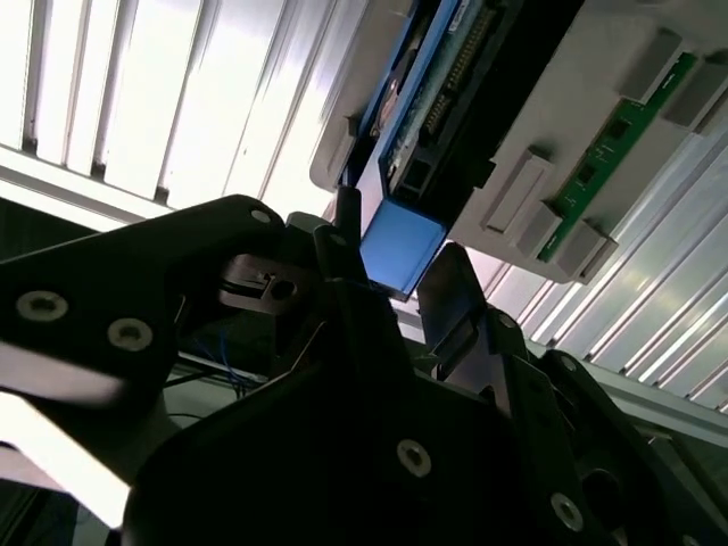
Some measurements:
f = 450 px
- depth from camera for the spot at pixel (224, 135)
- 27.4 cm
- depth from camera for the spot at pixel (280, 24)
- 24.4 cm
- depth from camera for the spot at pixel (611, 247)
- 29.1 cm
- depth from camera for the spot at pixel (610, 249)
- 29.1 cm
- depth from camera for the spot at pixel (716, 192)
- 30.5 cm
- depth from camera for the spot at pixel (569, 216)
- 27.9 cm
